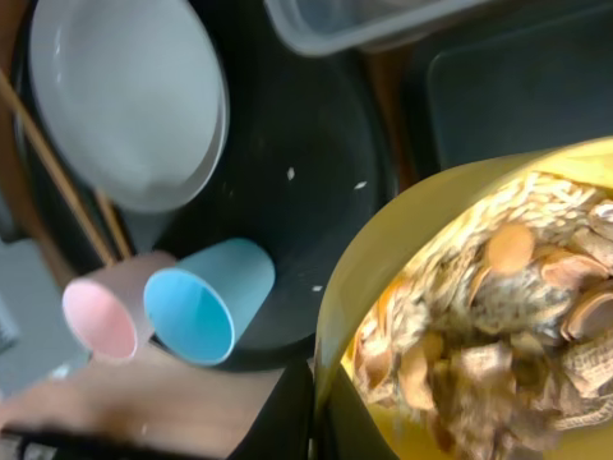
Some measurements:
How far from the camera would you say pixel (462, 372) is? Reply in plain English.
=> Pixel (462, 372) lies at roughly 13.0 centimeters from the camera.
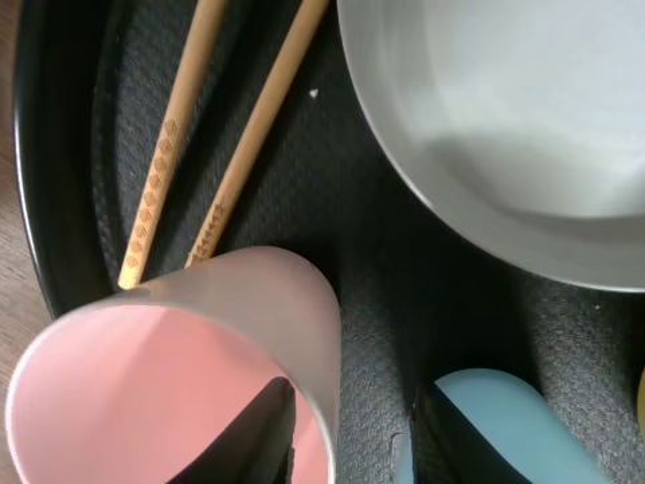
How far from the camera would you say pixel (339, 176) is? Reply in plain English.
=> Pixel (339, 176) lies at roughly 16.0 centimeters from the camera.
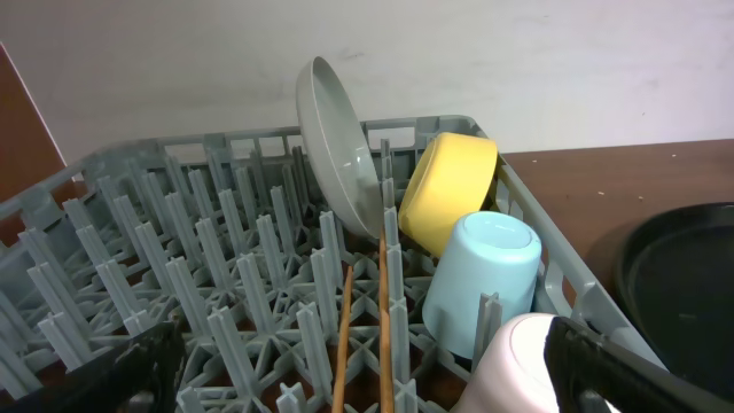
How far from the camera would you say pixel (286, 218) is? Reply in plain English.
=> Pixel (286, 218) lies at roughly 37.1 centimeters from the camera.
